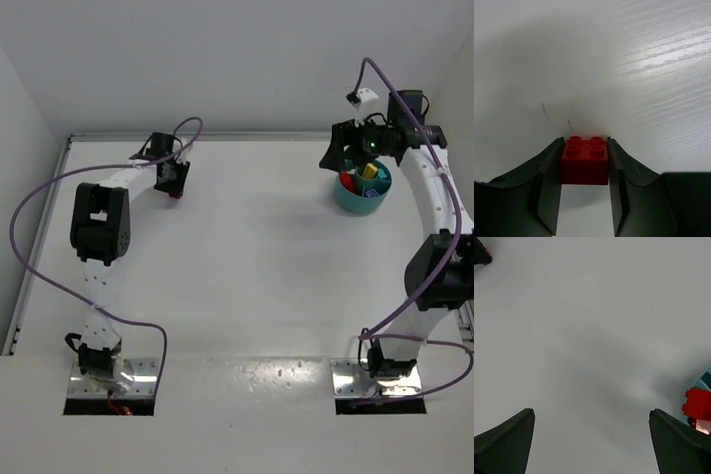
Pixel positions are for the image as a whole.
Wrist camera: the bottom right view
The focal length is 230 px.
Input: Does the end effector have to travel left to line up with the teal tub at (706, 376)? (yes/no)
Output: No.
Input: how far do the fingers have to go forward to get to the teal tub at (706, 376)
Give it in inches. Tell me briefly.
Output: It's 4.0 inches.
